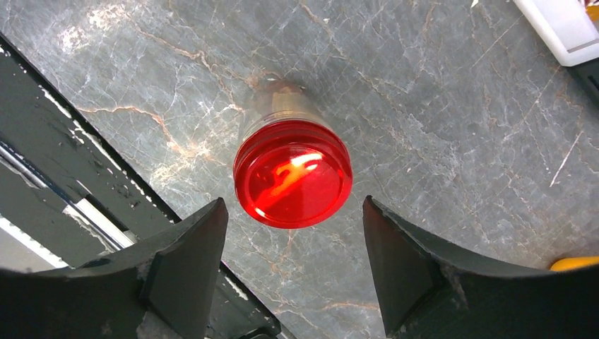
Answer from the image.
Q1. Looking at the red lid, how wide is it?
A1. 5.9 centimeters, roughly.

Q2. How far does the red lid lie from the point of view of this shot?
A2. I'd estimate 15.2 centimeters.

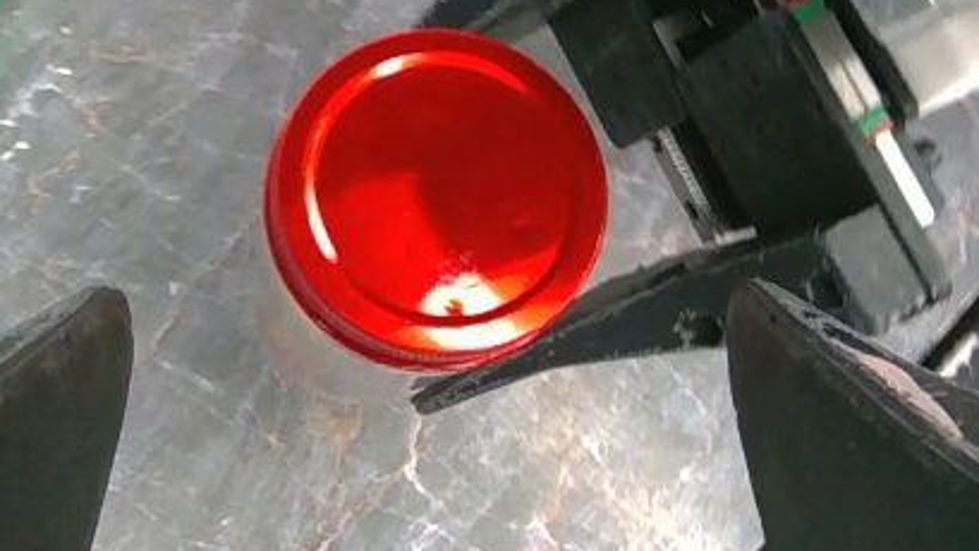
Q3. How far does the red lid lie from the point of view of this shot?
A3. I'd estimate 18.9 centimeters.

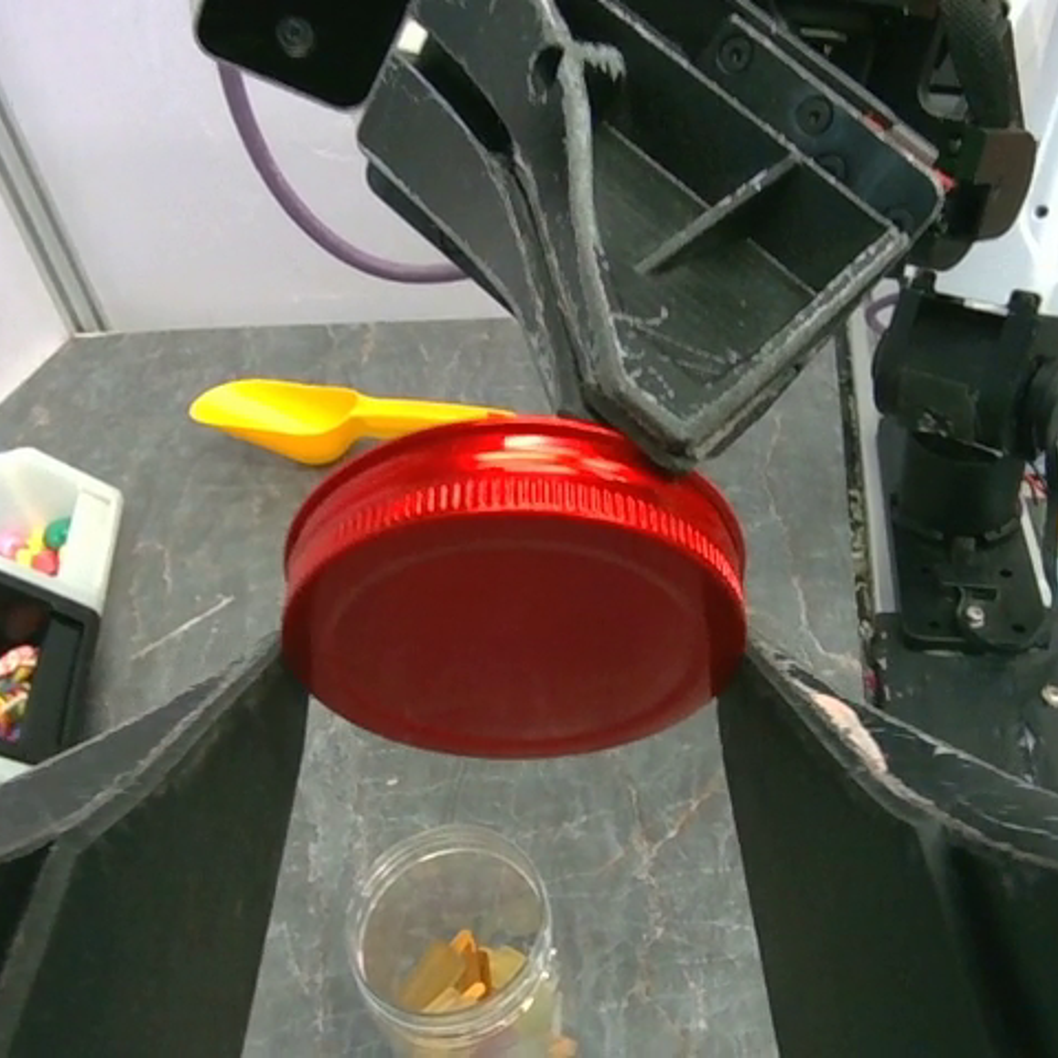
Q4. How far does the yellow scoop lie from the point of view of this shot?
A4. I'd estimate 65.5 centimeters.

